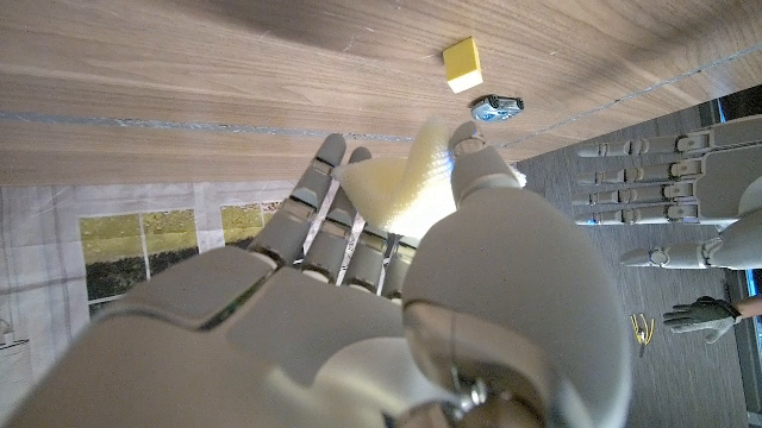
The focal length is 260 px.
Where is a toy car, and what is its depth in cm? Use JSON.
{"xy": [497, 107], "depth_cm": 31.4}
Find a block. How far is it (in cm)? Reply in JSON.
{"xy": [462, 63], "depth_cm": 21.0}
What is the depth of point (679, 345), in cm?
159.1
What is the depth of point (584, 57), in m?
0.264
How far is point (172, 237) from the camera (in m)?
0.459
